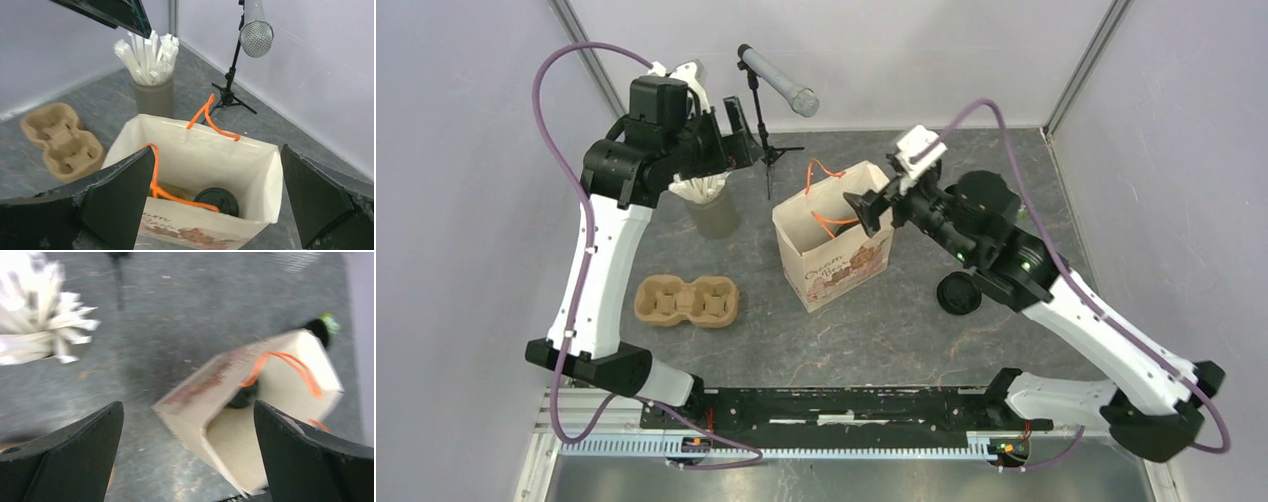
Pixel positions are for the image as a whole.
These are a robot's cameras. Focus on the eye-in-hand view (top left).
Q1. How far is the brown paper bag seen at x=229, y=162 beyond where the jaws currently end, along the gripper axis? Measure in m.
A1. approx. 0.113 metres

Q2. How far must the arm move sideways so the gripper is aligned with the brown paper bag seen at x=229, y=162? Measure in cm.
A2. 1.7 centimetres right

